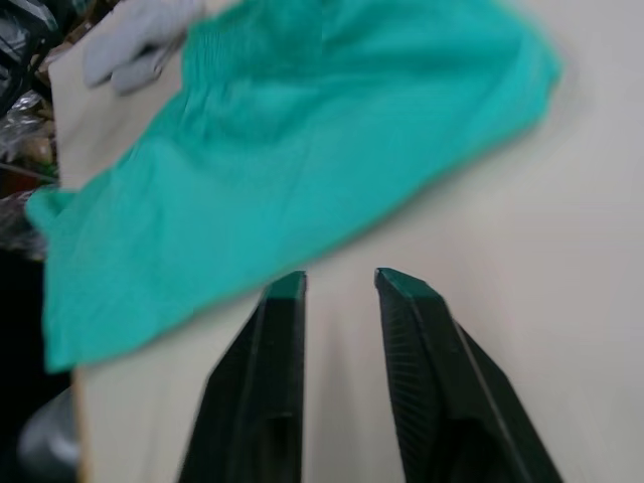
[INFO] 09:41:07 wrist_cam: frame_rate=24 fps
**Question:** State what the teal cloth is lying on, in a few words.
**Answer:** a pale tabletop

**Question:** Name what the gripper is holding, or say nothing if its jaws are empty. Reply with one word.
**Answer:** nothing

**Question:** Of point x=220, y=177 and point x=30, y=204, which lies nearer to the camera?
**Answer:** It's point x=220, y=177.

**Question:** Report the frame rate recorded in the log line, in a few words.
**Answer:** 24 fps

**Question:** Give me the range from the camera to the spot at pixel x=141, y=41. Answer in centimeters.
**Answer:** Approximately 37.9cm.

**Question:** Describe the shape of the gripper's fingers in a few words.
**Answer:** tapered, narrower at the tips

